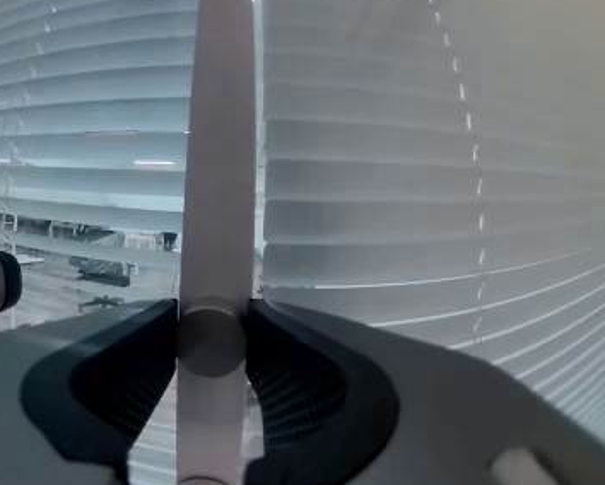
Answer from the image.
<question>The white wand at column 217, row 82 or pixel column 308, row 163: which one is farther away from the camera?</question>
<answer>Pixel column 308, row 163</answer>
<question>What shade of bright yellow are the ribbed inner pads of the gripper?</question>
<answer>They are black, not yellow.</answer>
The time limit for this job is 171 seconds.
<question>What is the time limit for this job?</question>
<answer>171 seconds.</answer>
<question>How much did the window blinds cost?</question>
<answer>The photo cannot show that.</answer>
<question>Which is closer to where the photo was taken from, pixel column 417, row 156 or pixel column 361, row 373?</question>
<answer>Pixel column 361, row 373</answer>
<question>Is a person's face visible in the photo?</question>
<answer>No, there is no face visible in the photo.</answer>
